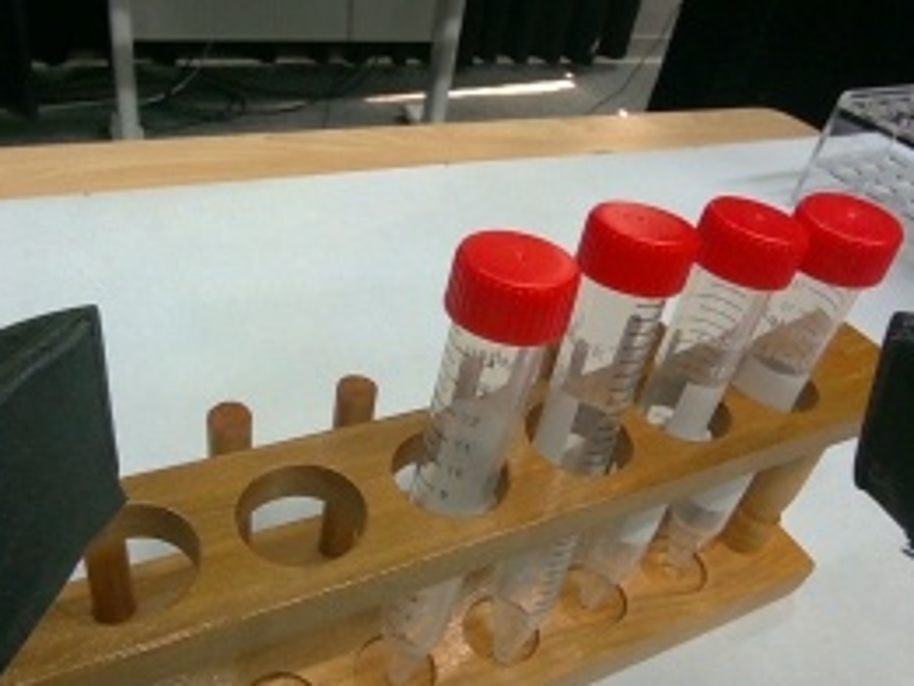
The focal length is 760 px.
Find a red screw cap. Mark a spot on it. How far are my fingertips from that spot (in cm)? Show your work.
Where the fingertips would meet: pixel (478, 359), depth ≈ 11.4 cm
Red screw cap: pixel (751, 253), depth ≈ 14.5 cm
Forward = object depth − fingertip depth = 14.5 − 11.4 = 3.1 cm
Right of the fingertips ≈ 5.5 cm
Down from the fingertips ≈ -1.8 cm
Straight-line distance = √(forward² + right² + down²) = √(3.1² + 5.5² + (-1.8)²) = 6.6 cm
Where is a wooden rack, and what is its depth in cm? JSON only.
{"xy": [218, 631], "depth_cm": 11.6}
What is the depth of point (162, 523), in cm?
13.3
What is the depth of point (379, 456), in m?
0.147
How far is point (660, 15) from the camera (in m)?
2.698
